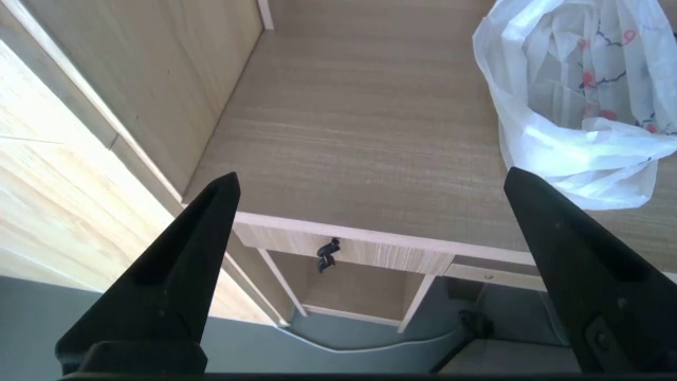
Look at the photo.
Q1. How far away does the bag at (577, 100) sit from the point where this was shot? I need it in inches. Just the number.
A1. 16.2

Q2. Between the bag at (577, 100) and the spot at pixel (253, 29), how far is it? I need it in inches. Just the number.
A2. 16.8

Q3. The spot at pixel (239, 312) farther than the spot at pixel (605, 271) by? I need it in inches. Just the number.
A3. 27.3

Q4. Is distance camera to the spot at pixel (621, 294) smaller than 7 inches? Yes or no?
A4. Yes.

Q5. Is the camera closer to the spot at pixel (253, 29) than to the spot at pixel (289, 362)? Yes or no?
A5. Yes.

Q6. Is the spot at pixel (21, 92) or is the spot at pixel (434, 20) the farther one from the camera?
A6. spot at pixel (434, 20)

